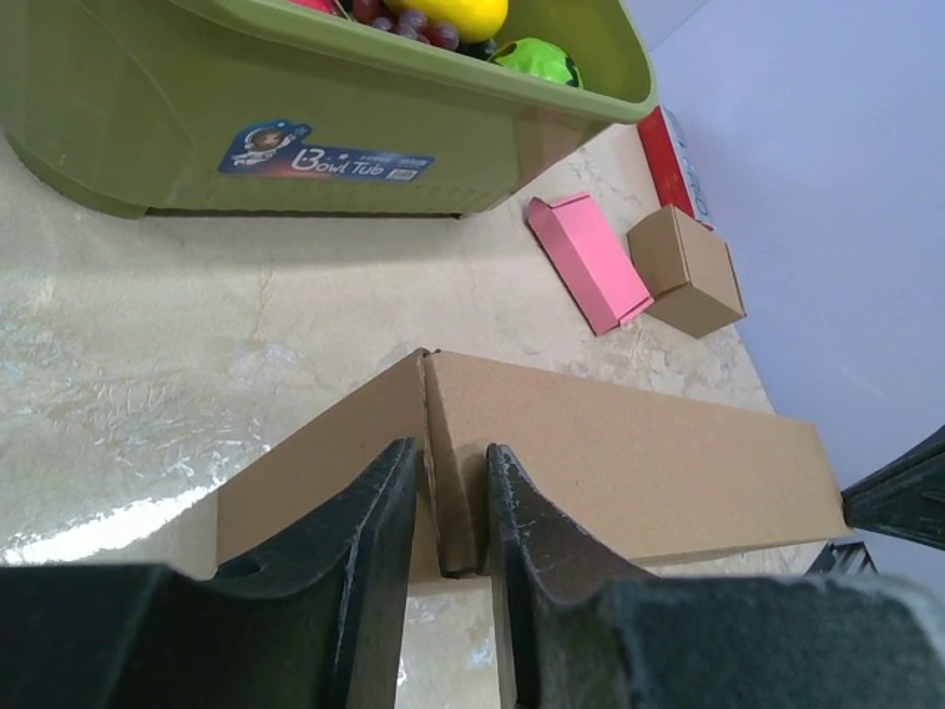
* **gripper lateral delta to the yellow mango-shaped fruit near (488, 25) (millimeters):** 15 to the right
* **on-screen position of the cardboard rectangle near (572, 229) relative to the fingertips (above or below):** above
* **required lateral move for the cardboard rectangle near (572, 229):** right
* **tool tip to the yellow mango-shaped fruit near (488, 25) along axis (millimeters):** 379
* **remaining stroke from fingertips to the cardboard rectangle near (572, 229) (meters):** 0.36
